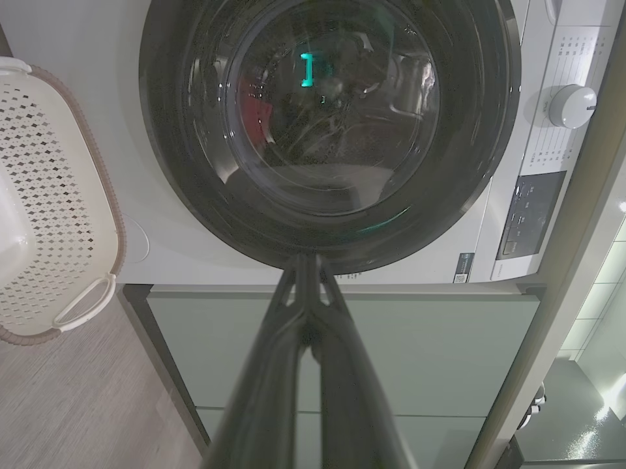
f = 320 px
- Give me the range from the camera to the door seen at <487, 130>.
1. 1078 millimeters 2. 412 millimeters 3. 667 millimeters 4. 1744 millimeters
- 2. 412 millimeters
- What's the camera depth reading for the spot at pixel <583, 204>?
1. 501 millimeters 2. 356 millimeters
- 1. 501 millimeters
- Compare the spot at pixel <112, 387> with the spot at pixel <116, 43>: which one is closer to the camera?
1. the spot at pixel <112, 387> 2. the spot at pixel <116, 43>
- 2. the spot at pixel <116, 43>
